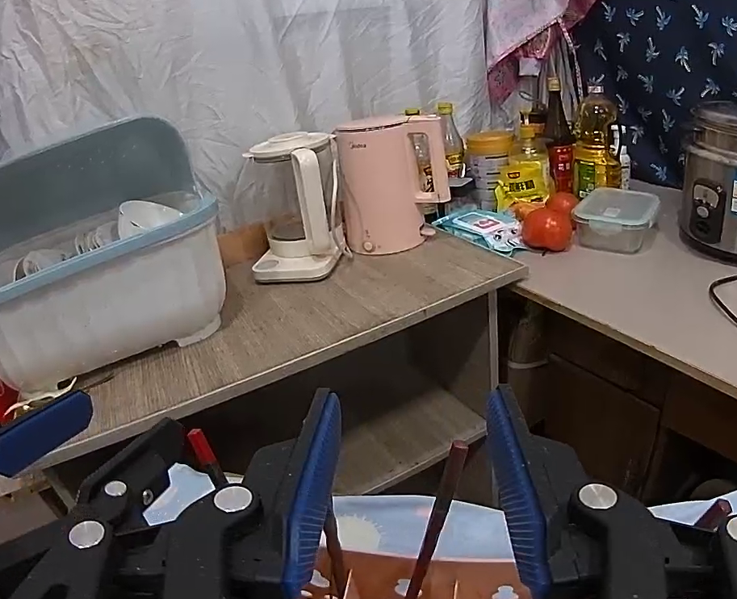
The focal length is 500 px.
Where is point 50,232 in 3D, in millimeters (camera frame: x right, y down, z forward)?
(-546, -108, 726)

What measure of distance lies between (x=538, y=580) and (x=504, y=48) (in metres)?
1.197

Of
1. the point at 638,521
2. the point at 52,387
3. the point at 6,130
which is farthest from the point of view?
the point at 6,130

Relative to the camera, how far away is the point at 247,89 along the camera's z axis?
830 millimetres

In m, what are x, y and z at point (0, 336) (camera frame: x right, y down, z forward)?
(-0.479, 0.052, 0.520)

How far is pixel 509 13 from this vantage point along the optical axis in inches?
39.78

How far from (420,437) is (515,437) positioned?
88.6cm

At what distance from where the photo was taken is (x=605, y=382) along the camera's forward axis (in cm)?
81.9

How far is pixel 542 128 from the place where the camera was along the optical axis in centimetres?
103.8

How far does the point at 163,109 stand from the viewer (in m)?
0.776

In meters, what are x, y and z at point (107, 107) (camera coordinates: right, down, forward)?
(-0.452, -0.318, 0.727)

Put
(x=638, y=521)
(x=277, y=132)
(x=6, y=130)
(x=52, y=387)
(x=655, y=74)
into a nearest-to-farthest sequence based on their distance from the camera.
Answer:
1. (x=638, y=521)
2. (x=52, y=387)
3. (x=6, y=130)
4. (x=277, y=132)
5. (x=655, y=74)

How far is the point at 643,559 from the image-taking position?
0.058 m

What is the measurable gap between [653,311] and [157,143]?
771 mm

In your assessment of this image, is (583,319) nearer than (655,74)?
Yes

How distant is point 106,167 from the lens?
691mm

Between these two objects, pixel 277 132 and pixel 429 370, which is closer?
pixel 277 132

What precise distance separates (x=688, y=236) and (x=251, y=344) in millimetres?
757

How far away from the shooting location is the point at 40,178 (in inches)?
24.78

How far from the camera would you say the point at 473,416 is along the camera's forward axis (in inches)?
38.28

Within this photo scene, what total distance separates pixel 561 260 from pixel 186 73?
730 millimetres

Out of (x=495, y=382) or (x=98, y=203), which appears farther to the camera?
(x=495, y=382)

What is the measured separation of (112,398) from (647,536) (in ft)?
2.155
